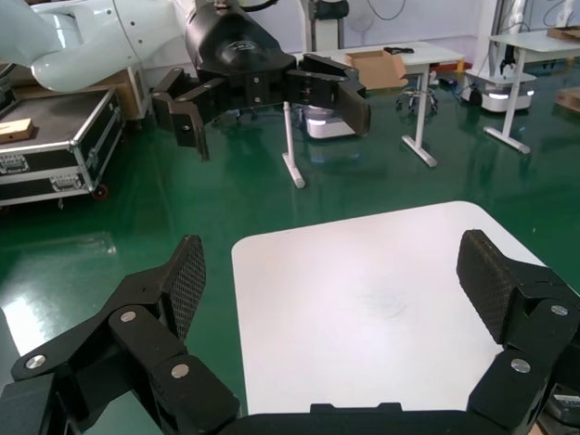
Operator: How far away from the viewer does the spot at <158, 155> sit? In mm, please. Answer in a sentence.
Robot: The spot at <158, 155> lies at roughly 3029mm from the camera.
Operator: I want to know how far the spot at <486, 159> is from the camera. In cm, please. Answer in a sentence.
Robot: The camera is separated from the spot at <486, 159> by 263.2cm.
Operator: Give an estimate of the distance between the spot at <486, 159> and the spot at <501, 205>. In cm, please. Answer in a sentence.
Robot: The Euclidean distance from the spot at <486, 159> to the spot at <501, 205> measures 59.5cm.
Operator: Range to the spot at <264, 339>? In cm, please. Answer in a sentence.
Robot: The camera sees the spot at <264, 339> at a depth of 63.9cm.
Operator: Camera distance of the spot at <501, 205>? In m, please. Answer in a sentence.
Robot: Relative to the camera, the spot at <501, 205> sits at a depth of 2.155m.
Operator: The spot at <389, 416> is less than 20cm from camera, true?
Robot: yes
